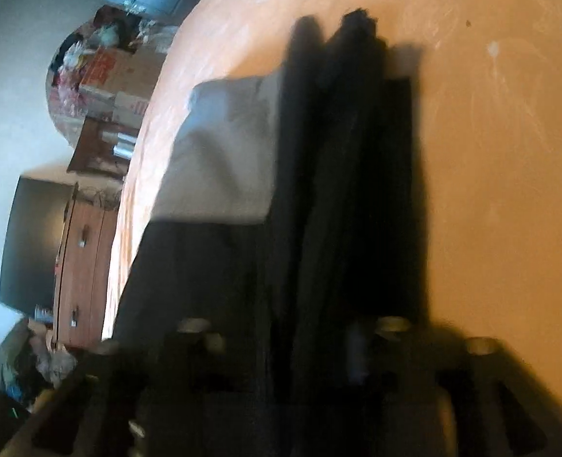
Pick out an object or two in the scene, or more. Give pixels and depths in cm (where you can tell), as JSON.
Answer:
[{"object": "dark garment", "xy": [344, 179]}, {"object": "dark screen", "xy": [33, 242]}, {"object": "grey band", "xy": [223, 150]}, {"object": "dresser", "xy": [82, 267], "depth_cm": 133.6}]

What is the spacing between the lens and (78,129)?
161.5cm

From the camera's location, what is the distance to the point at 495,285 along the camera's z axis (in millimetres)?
70

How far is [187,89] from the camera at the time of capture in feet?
1.566

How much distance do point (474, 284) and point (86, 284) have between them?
1.694 meters

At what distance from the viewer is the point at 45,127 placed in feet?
4.974

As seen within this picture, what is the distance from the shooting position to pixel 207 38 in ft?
1.563

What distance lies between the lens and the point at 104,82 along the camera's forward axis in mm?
1437

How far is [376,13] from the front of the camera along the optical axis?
5.07 inches

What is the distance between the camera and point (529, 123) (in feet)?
0.210

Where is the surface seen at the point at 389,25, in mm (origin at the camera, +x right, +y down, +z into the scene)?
(55, -103, 120)

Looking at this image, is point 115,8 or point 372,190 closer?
point 372,190

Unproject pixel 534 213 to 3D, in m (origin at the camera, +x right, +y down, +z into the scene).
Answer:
(0.071, -0.002, 0.062)

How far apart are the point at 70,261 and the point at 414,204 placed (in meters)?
1.699

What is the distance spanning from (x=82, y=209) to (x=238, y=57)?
4.954 ft

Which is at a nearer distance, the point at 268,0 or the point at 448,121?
the point at 448,121

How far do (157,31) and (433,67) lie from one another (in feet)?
7.486

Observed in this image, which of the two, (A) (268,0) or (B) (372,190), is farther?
(A) (268,0)
